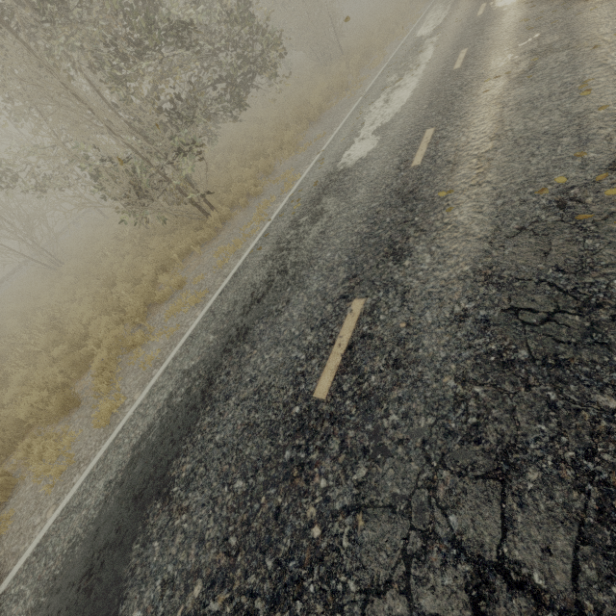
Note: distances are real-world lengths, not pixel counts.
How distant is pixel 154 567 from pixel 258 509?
50.4 inches

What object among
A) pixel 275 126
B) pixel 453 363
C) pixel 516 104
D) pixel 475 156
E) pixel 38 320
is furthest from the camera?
pixel 275 126

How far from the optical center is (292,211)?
7.62 m

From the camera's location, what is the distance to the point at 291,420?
3521mm

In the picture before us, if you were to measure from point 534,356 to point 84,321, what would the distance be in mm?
11144

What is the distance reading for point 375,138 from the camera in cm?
800

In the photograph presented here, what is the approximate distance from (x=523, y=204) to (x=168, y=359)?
624 centimetres

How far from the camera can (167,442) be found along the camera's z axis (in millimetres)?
4293

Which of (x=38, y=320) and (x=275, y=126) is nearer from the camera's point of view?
(x=38, y=320)

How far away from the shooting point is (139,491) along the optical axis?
3953mm

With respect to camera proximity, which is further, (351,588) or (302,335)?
(302,335)

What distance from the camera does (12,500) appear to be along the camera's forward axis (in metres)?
5.53

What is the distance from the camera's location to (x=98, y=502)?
13.8 ft

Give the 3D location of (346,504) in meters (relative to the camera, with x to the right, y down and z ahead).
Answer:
(0.33, 1.72, 2.69)

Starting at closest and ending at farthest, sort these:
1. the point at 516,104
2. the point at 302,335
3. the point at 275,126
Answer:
the point at 302,335
the point at 516,104
the point at 275,126

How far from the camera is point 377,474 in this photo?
8.97 feet

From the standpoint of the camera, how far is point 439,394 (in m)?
2.95

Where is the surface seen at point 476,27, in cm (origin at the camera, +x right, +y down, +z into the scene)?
(556, -924, 1014)

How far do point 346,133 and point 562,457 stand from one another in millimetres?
9876

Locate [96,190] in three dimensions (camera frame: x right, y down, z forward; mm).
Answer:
(-6950, -3879, 10133)

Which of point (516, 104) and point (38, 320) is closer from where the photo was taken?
point (516, 104)

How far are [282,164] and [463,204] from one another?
27.7 ft

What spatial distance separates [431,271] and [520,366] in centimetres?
161
